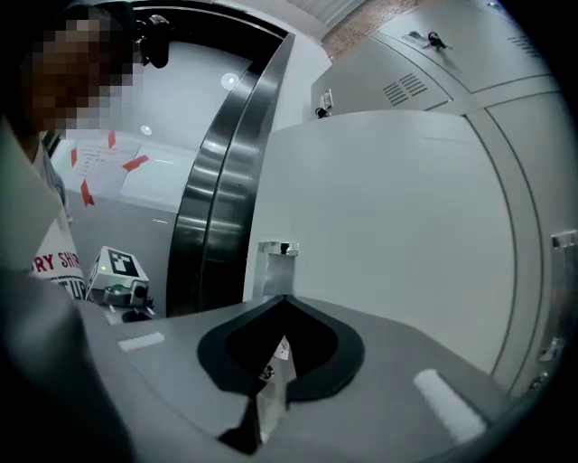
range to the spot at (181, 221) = 34.1 cm
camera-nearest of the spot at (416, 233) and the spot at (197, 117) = The spot at (416, 233)
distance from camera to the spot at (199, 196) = 37.6 cm
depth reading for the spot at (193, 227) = 35.7 cm
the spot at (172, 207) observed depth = 33.4 cm
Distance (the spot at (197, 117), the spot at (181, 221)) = 42.2 cm
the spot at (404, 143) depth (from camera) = 13.1 cm
